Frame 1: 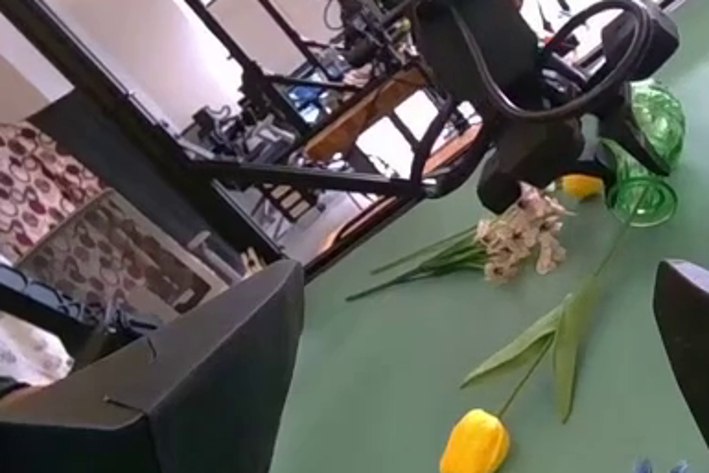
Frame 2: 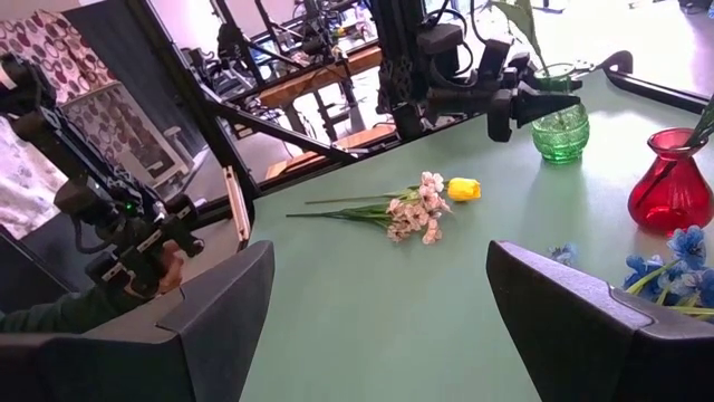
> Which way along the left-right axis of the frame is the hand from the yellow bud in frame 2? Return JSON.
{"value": "left"}
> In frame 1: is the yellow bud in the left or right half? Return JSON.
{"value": "right"}
